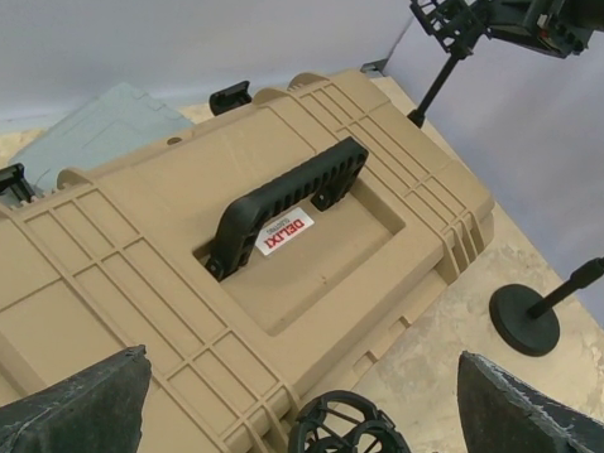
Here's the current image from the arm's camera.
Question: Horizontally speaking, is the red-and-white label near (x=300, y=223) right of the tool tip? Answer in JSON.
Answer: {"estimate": false}

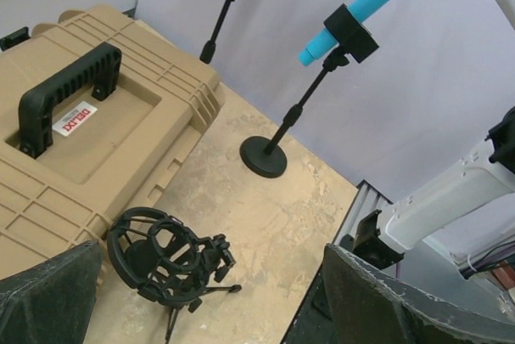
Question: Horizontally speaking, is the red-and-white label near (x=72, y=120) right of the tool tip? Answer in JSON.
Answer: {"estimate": false}

